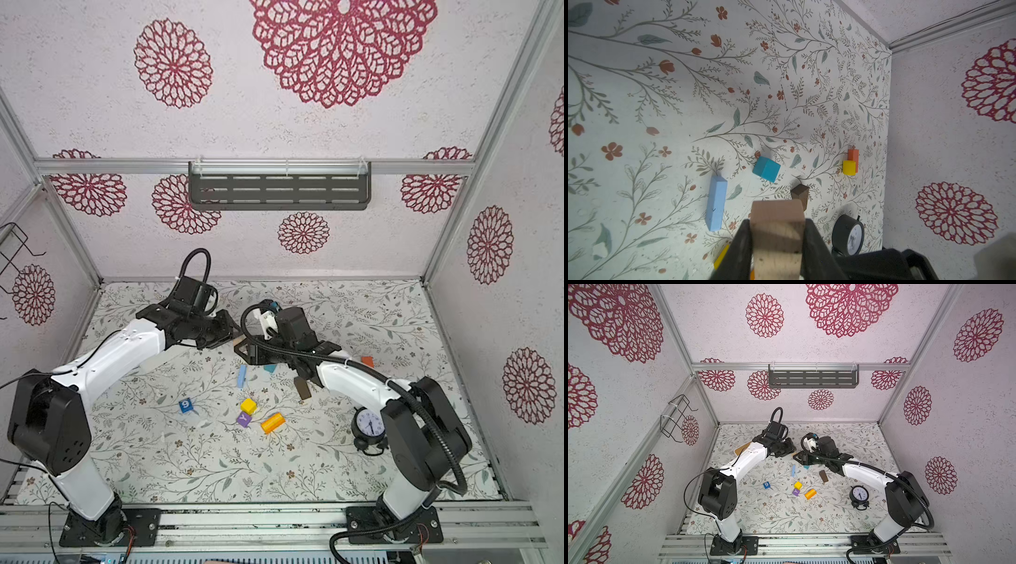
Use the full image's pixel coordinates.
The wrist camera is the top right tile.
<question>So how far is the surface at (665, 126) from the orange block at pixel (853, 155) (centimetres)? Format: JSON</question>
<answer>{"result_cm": 41.0}</answer>
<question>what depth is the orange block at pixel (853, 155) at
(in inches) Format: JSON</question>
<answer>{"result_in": 16.5}</answer>
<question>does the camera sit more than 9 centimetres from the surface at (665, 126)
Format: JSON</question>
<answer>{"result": true}</answer>
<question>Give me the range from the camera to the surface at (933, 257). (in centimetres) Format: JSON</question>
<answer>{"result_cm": 52.3}</answer>
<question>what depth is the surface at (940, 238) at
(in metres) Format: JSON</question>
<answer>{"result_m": 0.512}</answer>
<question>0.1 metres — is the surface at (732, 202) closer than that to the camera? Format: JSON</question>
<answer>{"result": false}</answer>
